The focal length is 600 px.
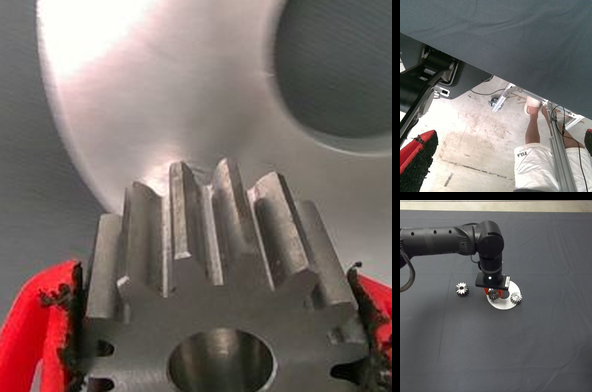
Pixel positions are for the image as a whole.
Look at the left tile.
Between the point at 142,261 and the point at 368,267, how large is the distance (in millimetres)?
87

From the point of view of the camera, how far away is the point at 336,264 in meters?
0.09

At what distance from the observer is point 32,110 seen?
0.13m

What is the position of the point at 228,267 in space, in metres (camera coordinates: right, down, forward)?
(0.004, 0.009, 0.080)

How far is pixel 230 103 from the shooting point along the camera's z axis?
0.12 metres

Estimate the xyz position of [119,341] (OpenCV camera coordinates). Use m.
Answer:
(-0.011, 0.020, 0.084)

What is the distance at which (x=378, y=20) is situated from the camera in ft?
0.41

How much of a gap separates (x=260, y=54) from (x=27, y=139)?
5.4 centimetres

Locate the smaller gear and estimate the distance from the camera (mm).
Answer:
[217, 360], 95 mm

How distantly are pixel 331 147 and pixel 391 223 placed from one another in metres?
0.03

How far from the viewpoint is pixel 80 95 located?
11.9 centimetres

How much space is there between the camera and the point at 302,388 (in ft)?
0.30

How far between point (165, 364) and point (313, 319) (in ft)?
0.07

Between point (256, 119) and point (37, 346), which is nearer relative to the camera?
point (37, 346)

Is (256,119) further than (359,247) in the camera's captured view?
No

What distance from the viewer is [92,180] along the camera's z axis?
5.14 inches

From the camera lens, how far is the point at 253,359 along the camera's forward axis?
0.304ft

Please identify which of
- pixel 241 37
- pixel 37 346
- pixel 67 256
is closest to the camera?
pixel 37 346
